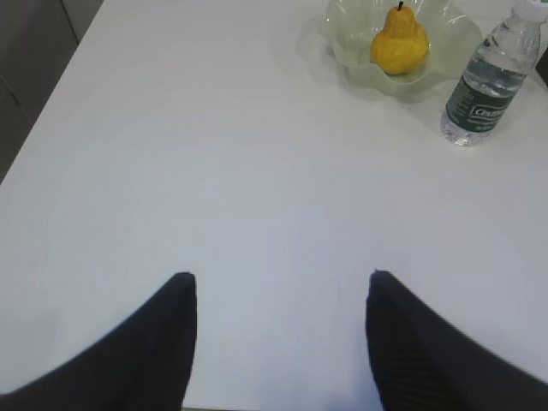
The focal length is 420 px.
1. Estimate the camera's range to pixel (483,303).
39.4 cm
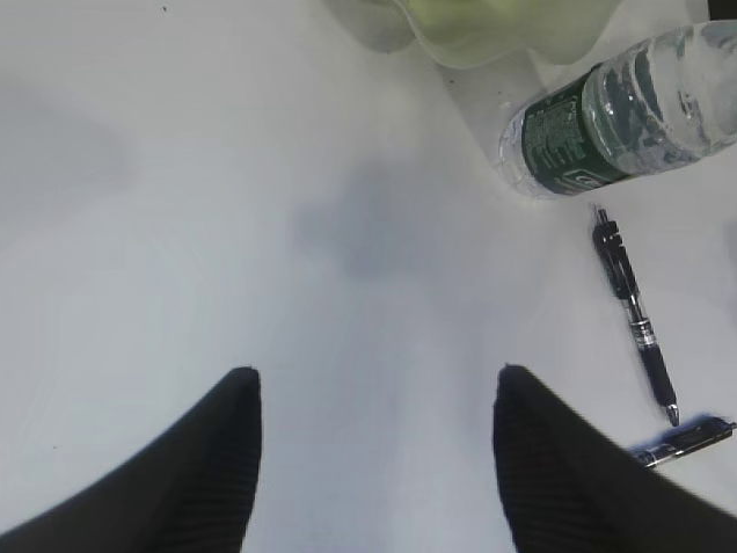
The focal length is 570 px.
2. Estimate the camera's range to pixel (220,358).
29.0 cm
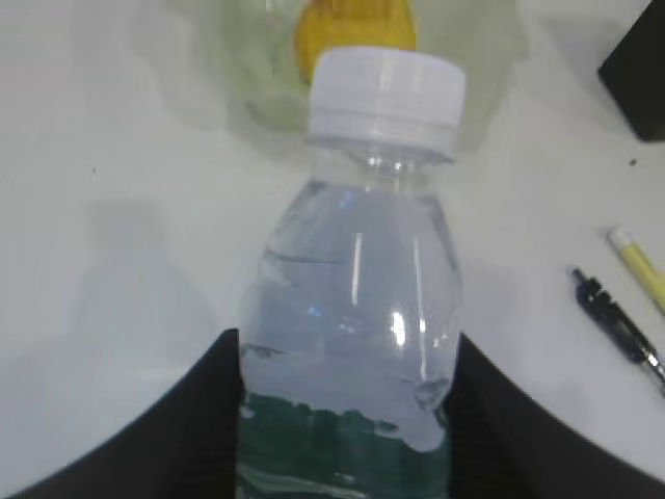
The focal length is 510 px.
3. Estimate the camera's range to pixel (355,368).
9.1 cm
